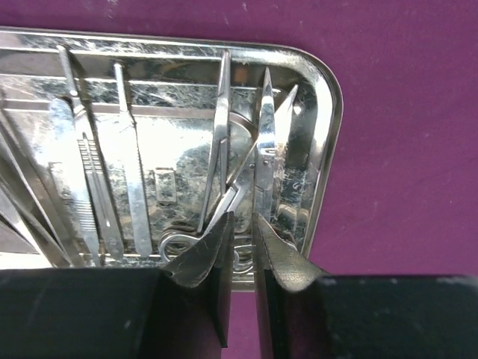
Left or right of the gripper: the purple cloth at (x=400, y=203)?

right

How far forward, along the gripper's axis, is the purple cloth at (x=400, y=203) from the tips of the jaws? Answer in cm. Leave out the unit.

3.2

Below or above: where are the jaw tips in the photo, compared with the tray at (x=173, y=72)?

below

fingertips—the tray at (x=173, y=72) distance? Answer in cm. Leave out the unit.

8.1

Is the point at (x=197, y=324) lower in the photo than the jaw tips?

yes

